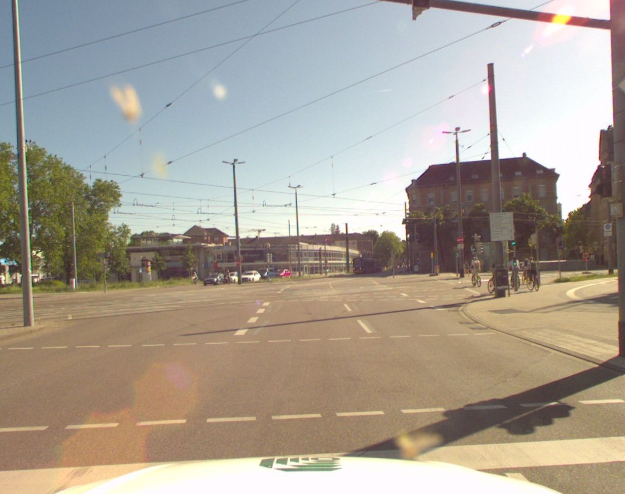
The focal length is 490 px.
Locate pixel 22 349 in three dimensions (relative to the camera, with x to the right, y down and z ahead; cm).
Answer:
(-624, 216, 1023)

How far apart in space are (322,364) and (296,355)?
1.05m

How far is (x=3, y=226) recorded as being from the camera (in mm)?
62099

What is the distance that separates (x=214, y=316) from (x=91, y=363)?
8708 mm

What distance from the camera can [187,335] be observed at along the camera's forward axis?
12.1 m

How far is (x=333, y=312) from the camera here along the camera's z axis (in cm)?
1753

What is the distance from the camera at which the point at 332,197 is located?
29068 millimetres

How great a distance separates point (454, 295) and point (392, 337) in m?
14.5

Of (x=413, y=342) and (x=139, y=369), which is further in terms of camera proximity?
(x=413, y=342)

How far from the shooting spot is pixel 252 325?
46.3ft

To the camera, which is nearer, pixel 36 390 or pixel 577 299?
pixel 36 390

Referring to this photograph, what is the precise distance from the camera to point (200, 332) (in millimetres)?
12773

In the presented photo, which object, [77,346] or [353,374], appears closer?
[353,374]

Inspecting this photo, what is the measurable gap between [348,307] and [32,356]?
474 inches

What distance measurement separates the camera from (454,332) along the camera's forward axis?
1192cm

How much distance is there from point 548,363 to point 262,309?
12.4 m

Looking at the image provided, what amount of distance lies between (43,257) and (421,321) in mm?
75787

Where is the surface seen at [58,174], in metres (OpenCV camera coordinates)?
(-35.95, -10.02, 68.48)

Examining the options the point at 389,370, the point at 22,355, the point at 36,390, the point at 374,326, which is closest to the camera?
the point at 36,390

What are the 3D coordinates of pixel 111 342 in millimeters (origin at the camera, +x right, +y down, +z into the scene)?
(-4622, 2167, 11017)

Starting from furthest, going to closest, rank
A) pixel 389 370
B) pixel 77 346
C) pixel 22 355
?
pixel 77 346 > pixel 22 355 > pixel 389 370

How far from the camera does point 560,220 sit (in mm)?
75979

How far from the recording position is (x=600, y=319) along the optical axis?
12.5 metres
